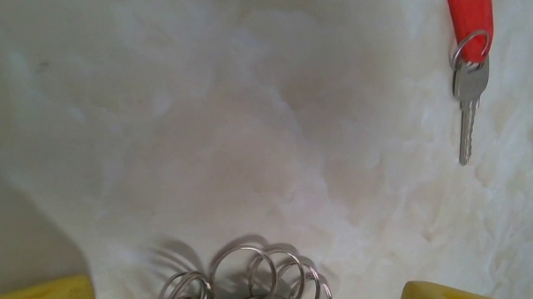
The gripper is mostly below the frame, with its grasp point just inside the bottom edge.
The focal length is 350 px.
Relative to my fingers, the key at x=469, y=74 is on my right.
Moving straight along its axis, the tool tip reaches the level of the key at x=469, y=74 after 9 centimeters.
